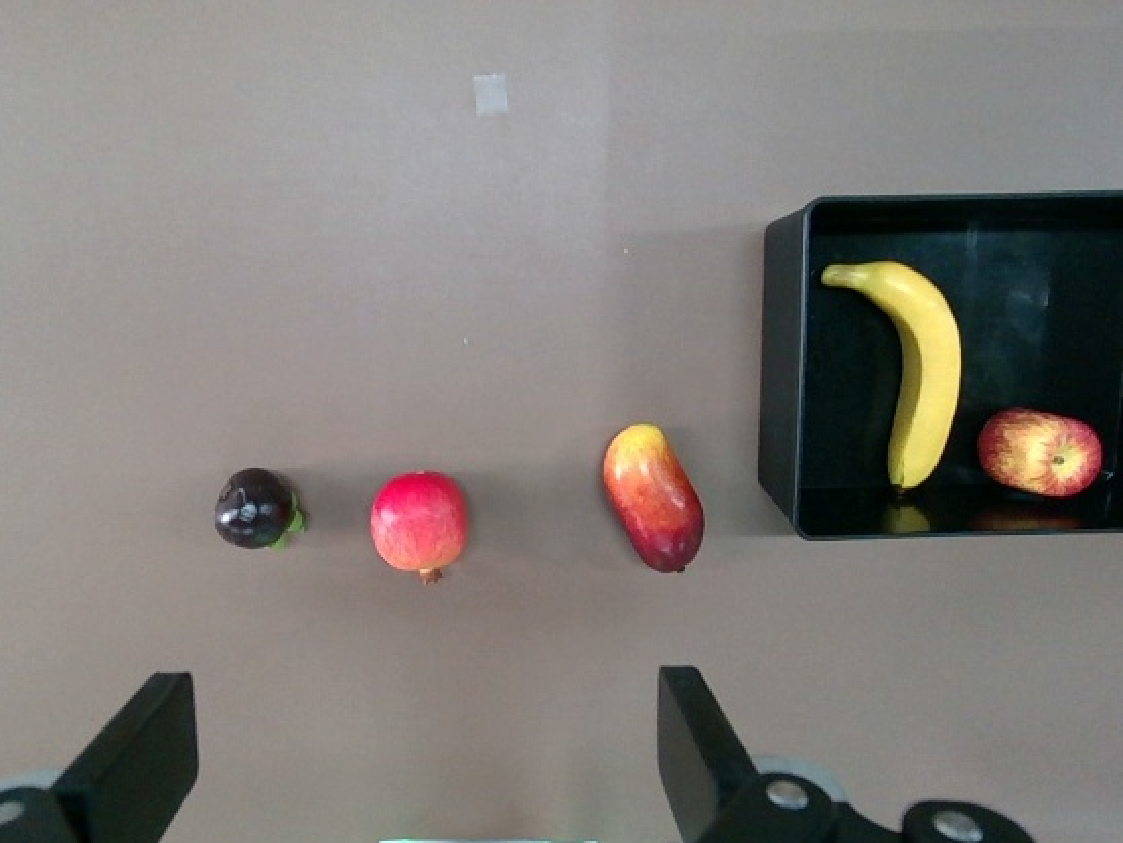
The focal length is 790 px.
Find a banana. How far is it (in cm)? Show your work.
Position in the image: (923, 319)
Endpoints: (875, 263), (940, 452)
Size in the image = √((940 - 875)² + (452 - 263)²) = 200 px
Physical size ≈ 15.8 cm
Depth = focal length × physical size / size in the image = 790 × 15.8 / 200 = 62.4 cm
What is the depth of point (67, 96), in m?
0.603
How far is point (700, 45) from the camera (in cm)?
59.9
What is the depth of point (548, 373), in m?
0.638
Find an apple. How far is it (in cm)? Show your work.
Position in the image: (1038, 452)
Endpoints: (1030, 490), (1049, 414)
Size in the image = √((1049 - 1030)² + (490 - 414)²) = 78 px
Physical size ≈ 6.0 cm
Depth = focal length × physical size / size in the image = 790 × 6.0 / 78 = 60.8 cm
